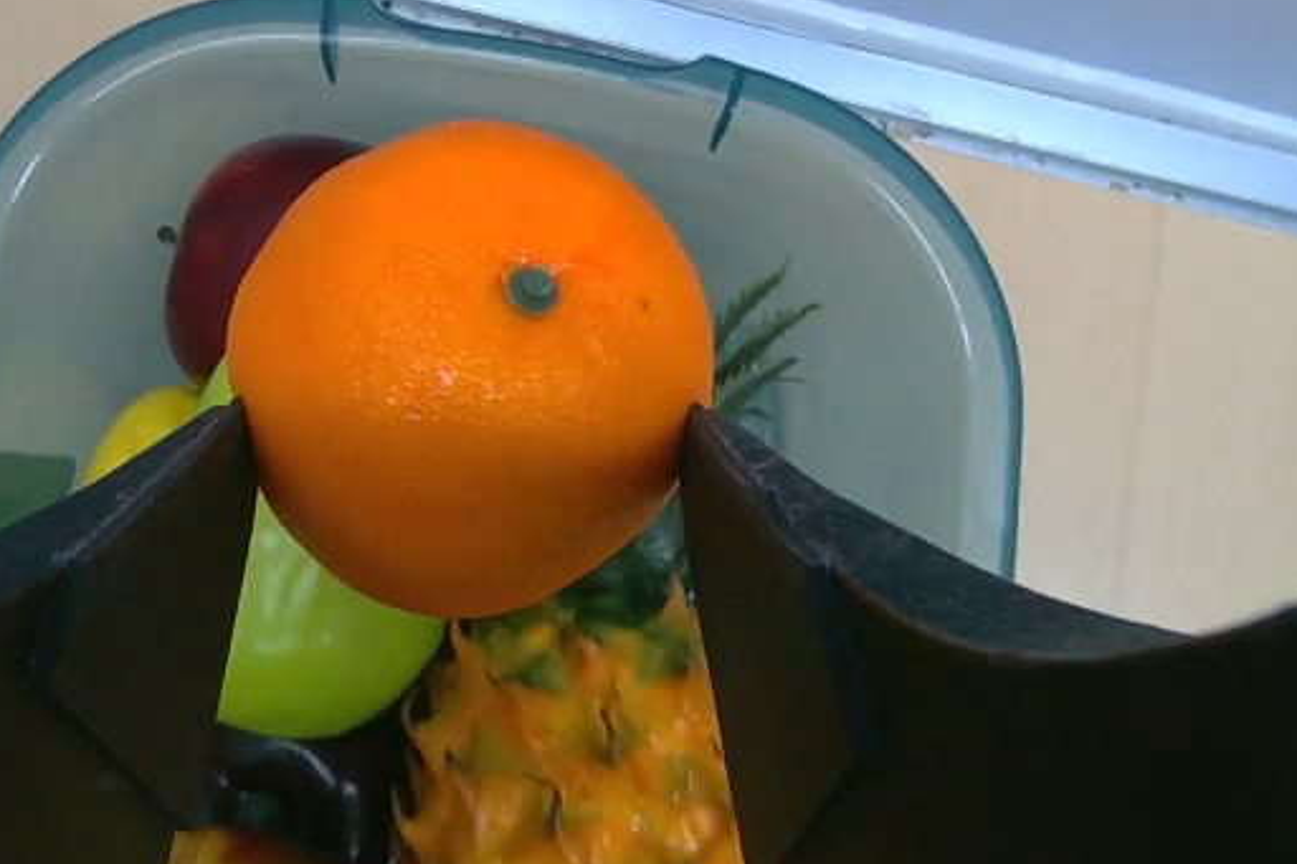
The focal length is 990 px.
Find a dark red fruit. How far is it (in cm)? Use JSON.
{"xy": [236, 219], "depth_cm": 24.2}
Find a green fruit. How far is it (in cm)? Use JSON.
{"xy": [300, 637], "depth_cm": 19.9}
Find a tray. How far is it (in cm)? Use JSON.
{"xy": [882, 191], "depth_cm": 23.5}
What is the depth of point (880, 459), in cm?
24.0
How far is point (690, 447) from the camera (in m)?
0.141
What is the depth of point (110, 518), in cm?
10.0
